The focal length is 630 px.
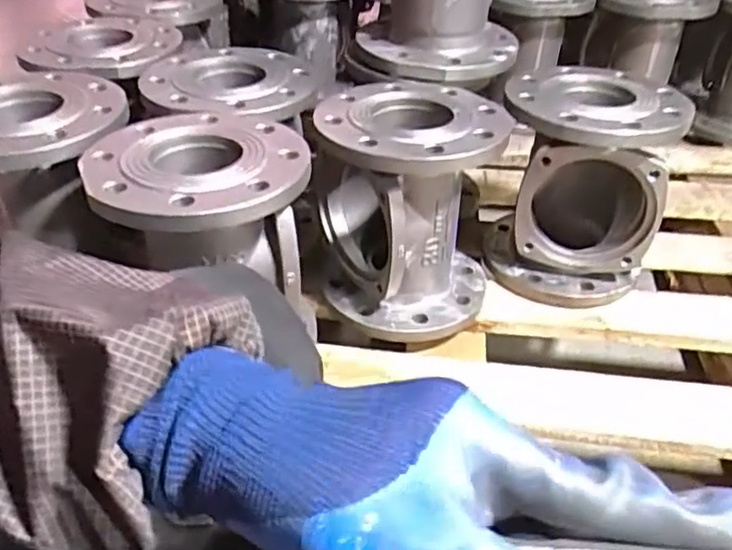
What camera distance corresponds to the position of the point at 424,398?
19.6cm

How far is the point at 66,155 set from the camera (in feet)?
1.841

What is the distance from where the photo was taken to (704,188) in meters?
0.929

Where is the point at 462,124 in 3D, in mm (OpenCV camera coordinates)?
(94, -146, 607)

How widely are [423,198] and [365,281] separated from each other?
125 millimetres

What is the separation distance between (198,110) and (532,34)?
0.597 m

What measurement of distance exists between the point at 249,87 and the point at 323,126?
13.1 cm

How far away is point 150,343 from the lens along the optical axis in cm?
19.7

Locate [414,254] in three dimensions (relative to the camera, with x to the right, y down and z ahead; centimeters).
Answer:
(5.1, -2.2, 66.0)

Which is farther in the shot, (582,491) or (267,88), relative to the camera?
(267,88)

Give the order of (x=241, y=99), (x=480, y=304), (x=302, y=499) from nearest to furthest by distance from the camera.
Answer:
(x=302, y=499) → (x=241, y=99) → (x=480, y=304)

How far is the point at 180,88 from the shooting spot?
26.39 inches

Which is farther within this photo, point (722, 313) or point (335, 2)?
point (335, 2)

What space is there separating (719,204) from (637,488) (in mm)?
856

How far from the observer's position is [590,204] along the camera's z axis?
0.817 metres

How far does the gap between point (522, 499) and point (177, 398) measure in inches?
4.40

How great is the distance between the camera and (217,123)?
60.7 centimetres

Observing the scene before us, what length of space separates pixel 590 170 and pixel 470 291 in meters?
0.231

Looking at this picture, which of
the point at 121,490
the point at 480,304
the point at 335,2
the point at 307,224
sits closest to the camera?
the point at 121,490

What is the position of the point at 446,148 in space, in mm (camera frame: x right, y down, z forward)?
(73, -115, 566)

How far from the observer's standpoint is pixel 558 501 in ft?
0.610

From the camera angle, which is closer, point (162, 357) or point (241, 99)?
point (162, 357)

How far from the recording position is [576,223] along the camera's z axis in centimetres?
83.9
